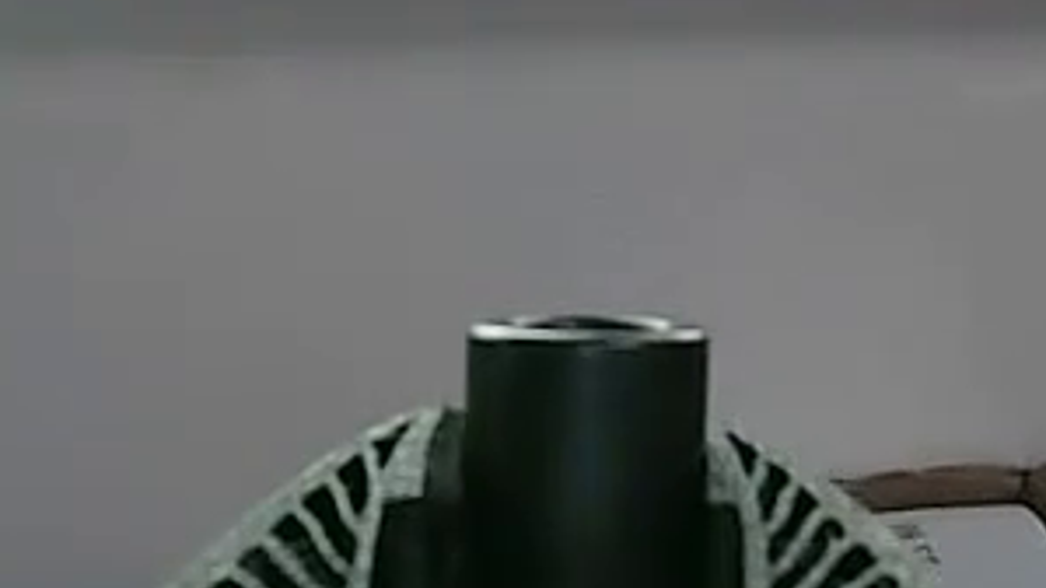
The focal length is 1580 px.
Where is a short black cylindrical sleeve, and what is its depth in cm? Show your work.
Pixel: (582, 572)
Opposite edges: (459, 564), (704, 573)
Apparent span = sqrt((704 - 459)^2 + (573 - 564)^2) = 245 px
Physical span ≈ 2.0 cm
Depth = focal length * physical span / apparent span = 1580 * 2.0 / 245 = 12.9 cm
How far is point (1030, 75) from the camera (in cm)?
52.1
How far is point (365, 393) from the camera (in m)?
0.52
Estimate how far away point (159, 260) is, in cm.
49.1
